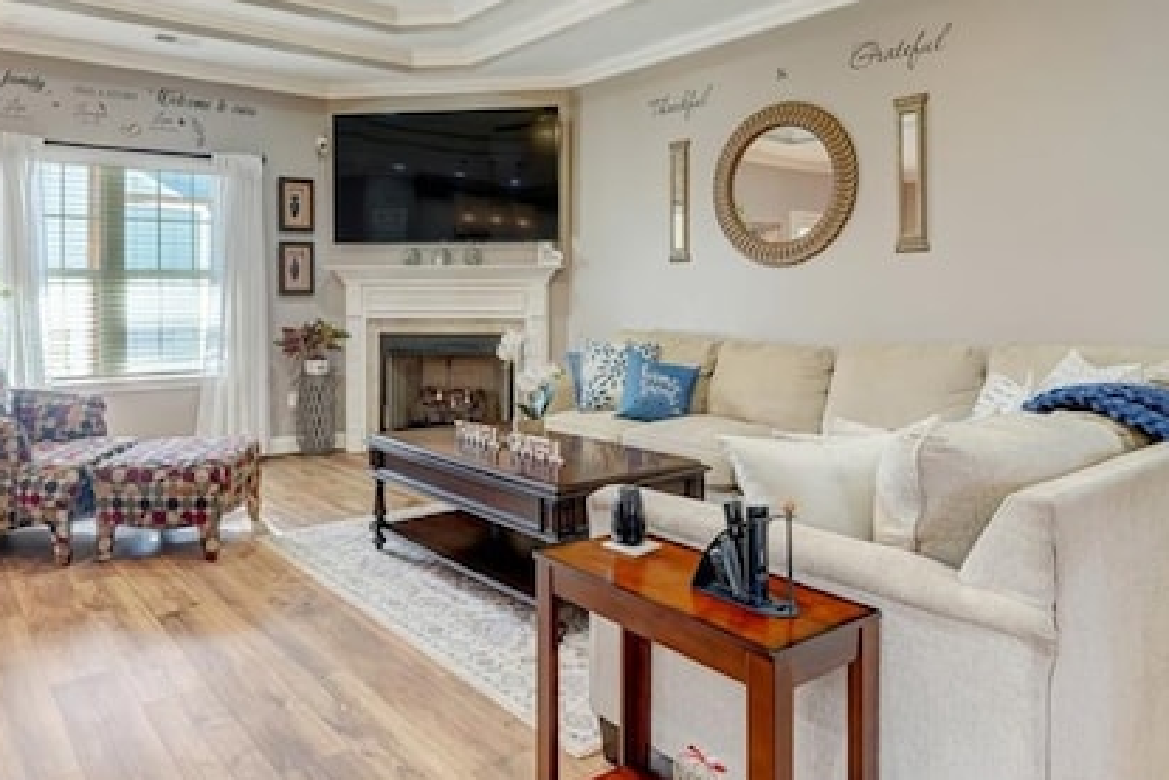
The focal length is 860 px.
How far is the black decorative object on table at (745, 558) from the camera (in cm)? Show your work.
Endpoints: (743, 501), (744, 607)
Actual span ≈ 19.4 cm
Apparent span = √((744 − 743)² + (607 − 501)²) = 106 px
Depth = focal length × actual span / apparent span = 860 × 19.4 / 106 = 157.4 cm
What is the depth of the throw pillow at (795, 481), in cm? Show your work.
Endpoints: (724, 440), (886, 440)
Actual span ≈ 34.4 cm
Apparent span = 886 − 724 = 162 px
Depth = focal length × actual span / apparent span = 860 × 34.4 / 162 = 182.6 cm
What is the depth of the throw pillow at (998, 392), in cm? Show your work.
Endpoints: (977, 395), (1032, 395)
Actual span ≈ 20.0 cm
Apparent span = 1032 − 977 = 55 px
Depth = focal length × actual span / apparent span = 860 × 20.0 / 55 = 312.7 cm
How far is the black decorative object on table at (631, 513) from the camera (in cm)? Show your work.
Endpoints: (629, 486), (629, 547)
Actual span ≈ 13.3 cm
Apparent span = 547 − 486 = 61 px
Depth = focal length × actual span / apparent span = 860 × 13.3 / 61 = 187.5 cm
